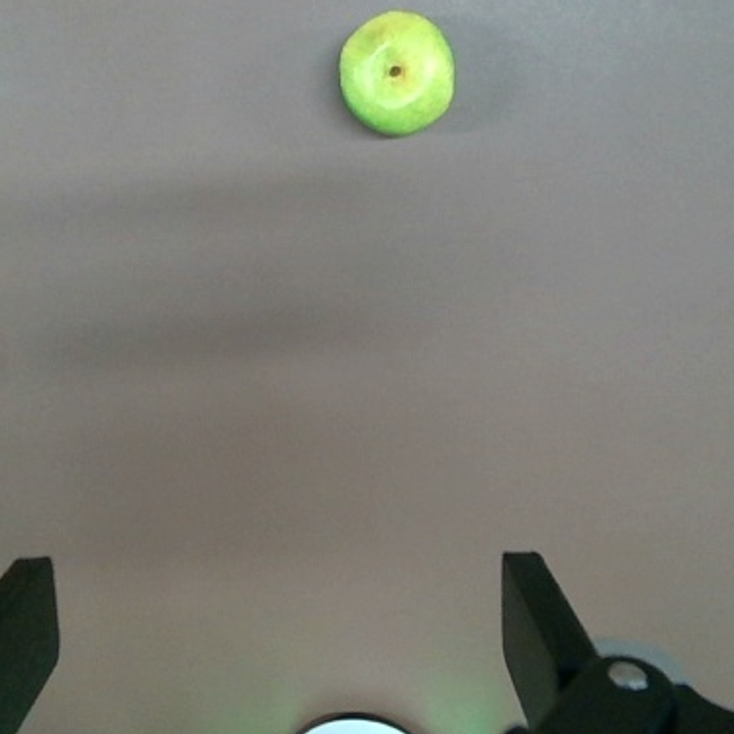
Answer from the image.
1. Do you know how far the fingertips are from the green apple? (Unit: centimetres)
38.1 centimetres.
